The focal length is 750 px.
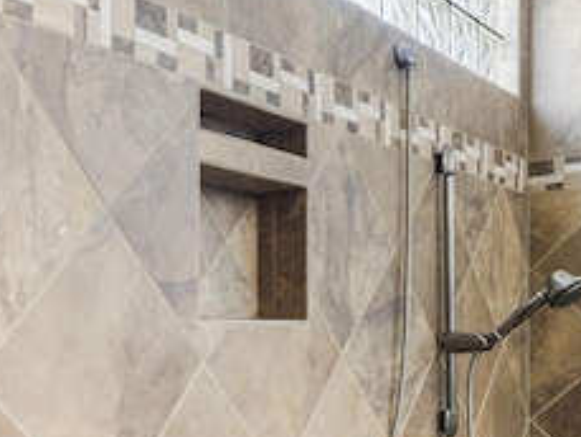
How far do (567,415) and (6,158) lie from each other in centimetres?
211

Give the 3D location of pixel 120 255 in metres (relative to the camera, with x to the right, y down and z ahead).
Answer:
(-0.27, 0.06, 1.17)

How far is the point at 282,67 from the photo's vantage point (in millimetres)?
1597

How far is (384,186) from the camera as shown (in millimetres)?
1906

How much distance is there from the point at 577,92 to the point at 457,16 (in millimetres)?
489

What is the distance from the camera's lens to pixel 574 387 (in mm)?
2593

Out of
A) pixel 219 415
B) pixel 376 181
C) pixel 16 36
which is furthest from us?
pixel 376 181

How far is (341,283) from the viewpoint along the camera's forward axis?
5.63ft

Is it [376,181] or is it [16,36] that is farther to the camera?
[376,181]

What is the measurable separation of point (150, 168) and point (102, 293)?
235mm

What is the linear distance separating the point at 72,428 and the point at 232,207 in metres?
0.64

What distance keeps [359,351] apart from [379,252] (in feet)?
0.80

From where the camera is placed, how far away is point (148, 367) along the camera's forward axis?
1.20 m

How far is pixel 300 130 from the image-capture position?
164 cm

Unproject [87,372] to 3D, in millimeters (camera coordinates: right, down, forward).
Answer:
(-304, 231, 1088)

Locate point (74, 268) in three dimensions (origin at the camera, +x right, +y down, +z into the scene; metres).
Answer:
(-0.32, 0.07, 1.09)

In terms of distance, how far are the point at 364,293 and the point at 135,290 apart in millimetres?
727

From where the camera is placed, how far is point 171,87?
1.31m

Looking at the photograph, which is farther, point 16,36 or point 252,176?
point 252,176

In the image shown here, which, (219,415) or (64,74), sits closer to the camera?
(64,74)

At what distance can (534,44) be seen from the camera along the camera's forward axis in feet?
9.27

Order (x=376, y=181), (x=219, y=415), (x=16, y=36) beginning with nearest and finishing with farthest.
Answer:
(x=16, y=36)
(x=219, y=415)
(x=376, y=181)

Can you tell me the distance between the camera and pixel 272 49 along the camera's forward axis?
1.57 meters
